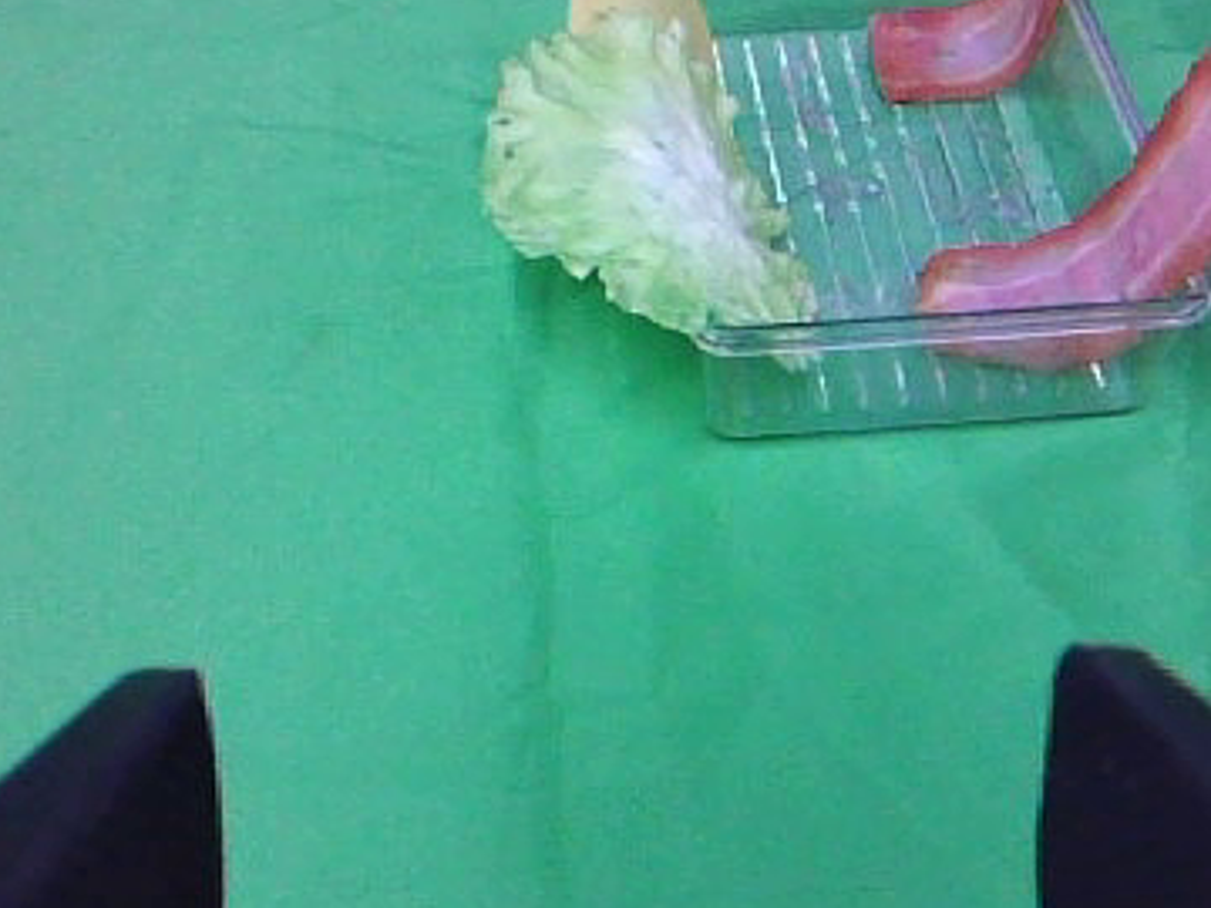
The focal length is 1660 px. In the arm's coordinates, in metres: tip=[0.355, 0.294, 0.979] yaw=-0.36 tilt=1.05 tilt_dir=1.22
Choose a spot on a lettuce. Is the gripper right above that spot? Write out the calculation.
Lettuce: pixel (613, 173)
Going straight down, the gripper lands: below the picture
Gap right in the picture ≈ 0.002 m
Gap up in the picture ≈ 0.257 m
Picture right, in the arm's axes = (cos(yaw), sin(yaw)) = (cos(-0.36), sin(-0.36)) = (0.936, -0.352)
Picture up, in the arm's axes = (-sin(yaw), cos(yaw)) = (0.352, 0.936)
Move = gap right * picture right + gap up * picture up = 0.002 * (0.936, -0.352) + 0.257 * (0.352, 0.936) = (0.092, 0.240) m
Goal = tip + move = (0.355, 0.294) + (0.092, 0.240) = (0.447, 0.534) m
Length of the move = sqrt(0.092^2 + 0.240^2) = 0.257 m
Lined up (within 0.02 m)? 0.257 >= 0.02, so no
